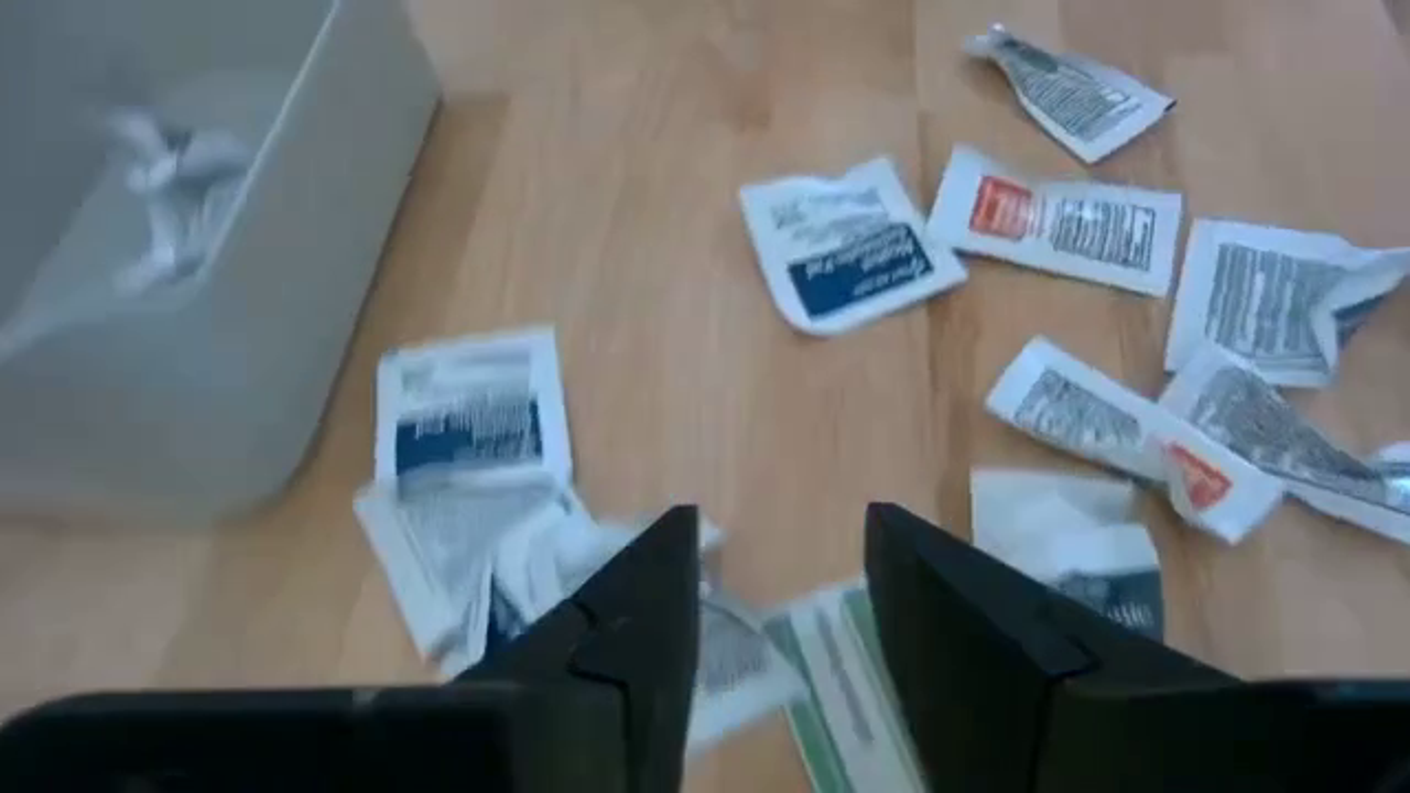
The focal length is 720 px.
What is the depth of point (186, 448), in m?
0.160
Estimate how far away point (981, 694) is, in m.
0.070
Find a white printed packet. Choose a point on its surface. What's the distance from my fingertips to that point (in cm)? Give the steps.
Where the fingertips would meet: at (776, 527), depth ≈ 11.0 cm
White printed packet: at (1089, 102), depth ≈ 21.5 cm
Forward = object depth - fingertip depth = 21.5 - 11.0 = 10.5 cm
Right of the fingertips ≈ 10.5 cm
Down from the fingertips ≈ -11.0 cm
Total distance = sqrt(forward^2 + right^2 + down^2) = sqrt(10.5^2 + 10.5^2 + (-11.0)^2) = 18.5 cm
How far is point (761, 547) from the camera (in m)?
0.168
